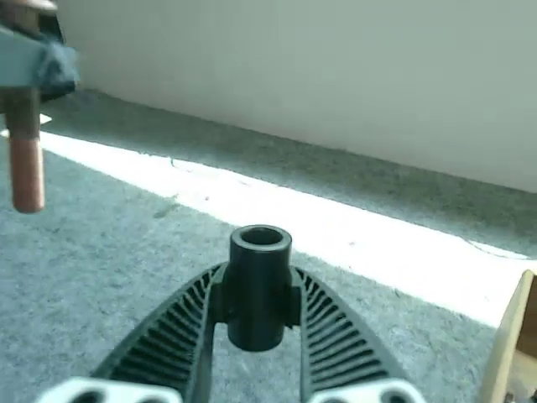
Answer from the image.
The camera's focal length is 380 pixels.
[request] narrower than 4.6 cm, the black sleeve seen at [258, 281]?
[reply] yes
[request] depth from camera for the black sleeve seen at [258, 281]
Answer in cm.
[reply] Close to 10.9 cm.
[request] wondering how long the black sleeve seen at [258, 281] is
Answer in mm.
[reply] I'd guess 39 mm.
